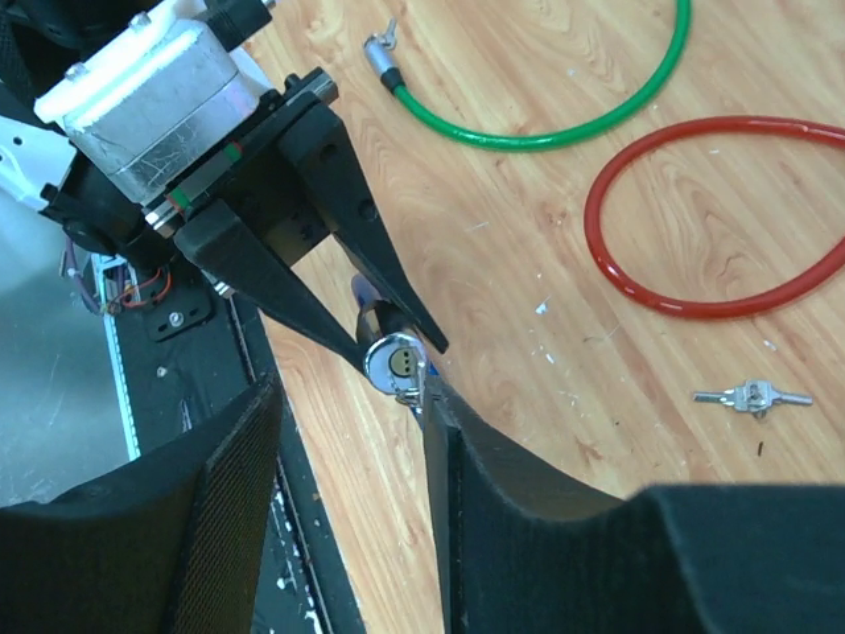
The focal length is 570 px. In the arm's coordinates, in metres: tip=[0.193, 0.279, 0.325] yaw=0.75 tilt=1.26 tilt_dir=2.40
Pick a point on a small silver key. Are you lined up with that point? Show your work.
Small silver key: pixel (753, 396)
Spot straight below the gripper: (466, 490)
Gap right in the picture ≈ 0.202 m
Gap up in the picture ≈ 0.057 m
Picture right, in the arm's axes = (cos(yaw), sin(yaw)) = (cos(0.75), sin(0.75)) = (0.732, 0.682)
Picture up, in the arm's axes = (-sin(yaw), cos(yaw)) = (-0.682, 0.732)
Move = gap right × picture right + gap up × picture up = 0.202 × (0.732, 0.682) + 0.057 × (-0.682, 0.732) = (0.109, 0.179) m
Target = tip + move = (0.193, 0.279) + (0.109, 0.179) = (0.302, 0.458) m
Length of the move = √(0.109² + 0.179²) = 0.210 m
Lined up (within 0.02 m)? 0.210 ≥ 0.02, so no
